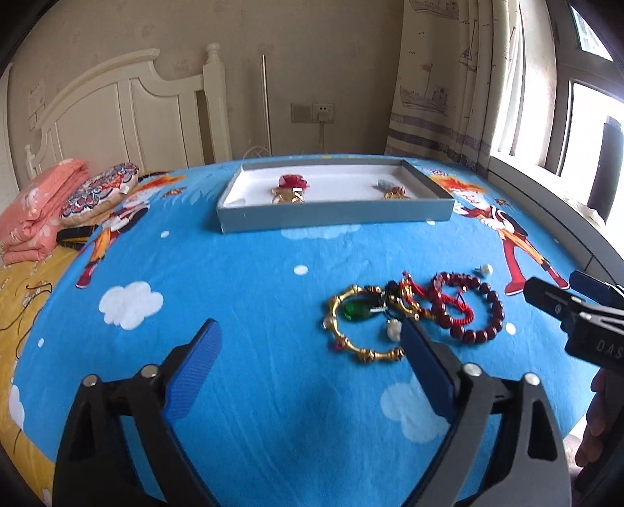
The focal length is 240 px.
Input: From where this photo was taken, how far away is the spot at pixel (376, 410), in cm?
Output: 12.0cm
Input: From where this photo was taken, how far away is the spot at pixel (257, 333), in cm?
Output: 16.7cm
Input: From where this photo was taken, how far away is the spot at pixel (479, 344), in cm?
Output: 14.6cm
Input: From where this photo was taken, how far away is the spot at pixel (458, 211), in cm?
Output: 31.0cm
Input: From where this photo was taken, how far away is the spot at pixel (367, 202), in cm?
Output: 25.7cm
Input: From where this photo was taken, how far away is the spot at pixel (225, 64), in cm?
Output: 69.5cm
